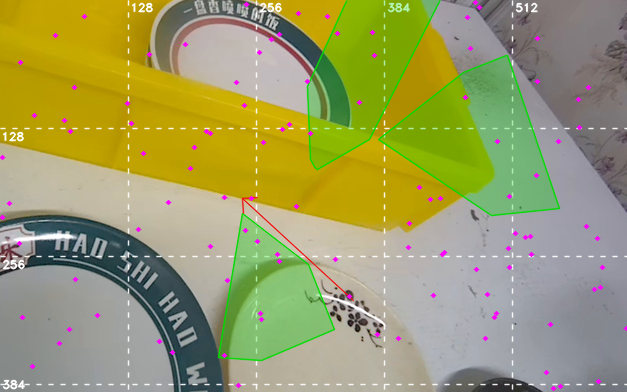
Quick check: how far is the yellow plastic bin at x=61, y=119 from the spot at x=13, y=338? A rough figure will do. 12 cm
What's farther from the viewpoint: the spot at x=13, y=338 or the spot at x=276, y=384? the spot at x=276, y=384
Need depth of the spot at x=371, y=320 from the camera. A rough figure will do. 35 cm
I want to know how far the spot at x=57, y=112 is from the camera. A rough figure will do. 24 cm
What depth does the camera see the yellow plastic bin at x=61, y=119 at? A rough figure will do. 25 cm
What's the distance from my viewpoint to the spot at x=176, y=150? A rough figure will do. 29 cm
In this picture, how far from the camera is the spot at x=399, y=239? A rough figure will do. 43 cm
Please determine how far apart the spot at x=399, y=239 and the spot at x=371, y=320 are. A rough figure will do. 10 cm
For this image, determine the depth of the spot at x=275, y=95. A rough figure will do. 40 cm
